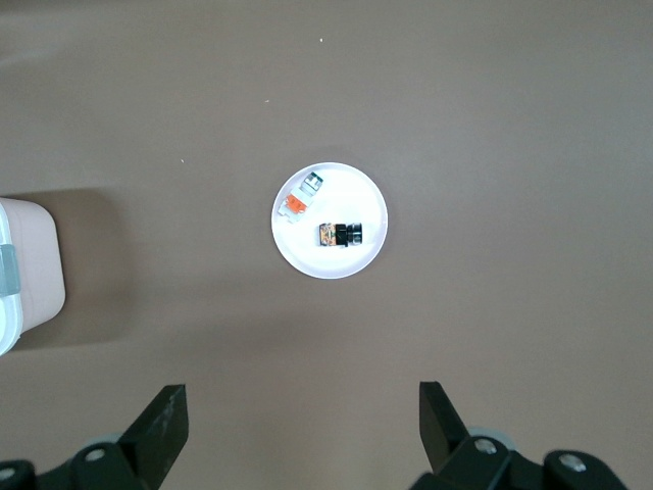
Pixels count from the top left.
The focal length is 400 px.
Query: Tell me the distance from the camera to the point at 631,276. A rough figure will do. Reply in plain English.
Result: 25 inches, roughly.
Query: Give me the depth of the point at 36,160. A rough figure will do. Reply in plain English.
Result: The depth is 25 inches.
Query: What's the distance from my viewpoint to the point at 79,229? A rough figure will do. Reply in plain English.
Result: It's about 25 inches away.
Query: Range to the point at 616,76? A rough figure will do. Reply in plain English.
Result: The camera is 24 inches from the point at 616,76.
